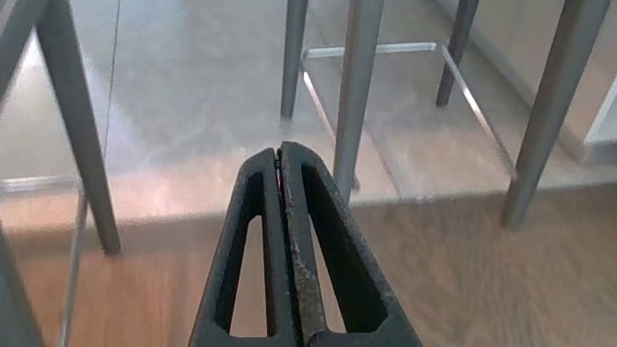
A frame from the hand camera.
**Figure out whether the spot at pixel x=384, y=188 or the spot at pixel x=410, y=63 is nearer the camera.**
The spot at pixel x=384, y=188

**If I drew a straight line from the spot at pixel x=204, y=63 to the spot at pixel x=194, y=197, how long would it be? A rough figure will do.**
Roughly 0.5 meters

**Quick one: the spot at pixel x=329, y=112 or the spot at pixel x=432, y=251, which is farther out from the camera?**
The spot at pixel x=329, y=112

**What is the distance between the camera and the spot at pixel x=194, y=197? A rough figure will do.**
Roughly 1.2 meters

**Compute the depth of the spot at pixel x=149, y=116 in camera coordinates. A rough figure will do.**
Roughly 1.4 meters

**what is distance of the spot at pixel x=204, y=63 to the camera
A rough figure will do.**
Roughly 1.6 meters

